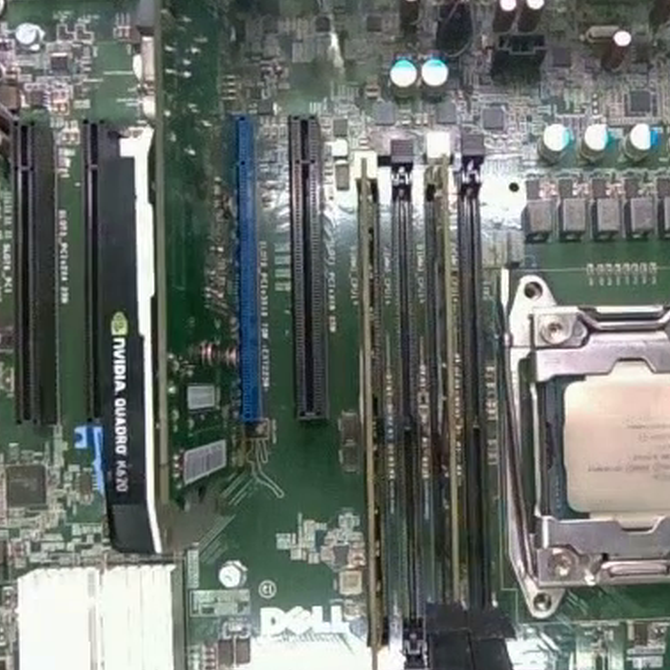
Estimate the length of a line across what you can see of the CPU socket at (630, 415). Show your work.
True size ≈ 8.2 cm
Opposite edges: (627, 308), (637, 582)
Apparent size = sqrt((637 - 627)^2 + (582 - 308)^2) = 274 px
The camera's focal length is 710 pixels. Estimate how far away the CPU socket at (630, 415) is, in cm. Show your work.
Depth = focal length * true size / apparent size = 710 * 8.2 / 274 = 21.2 cm
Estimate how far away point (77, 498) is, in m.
0.21
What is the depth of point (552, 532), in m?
0.21
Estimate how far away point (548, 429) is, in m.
0.21
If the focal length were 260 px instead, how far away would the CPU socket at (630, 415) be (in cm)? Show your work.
Depth = focal length * true size / apparent size = 260 * 8.2 / 274 = 7.8 cm
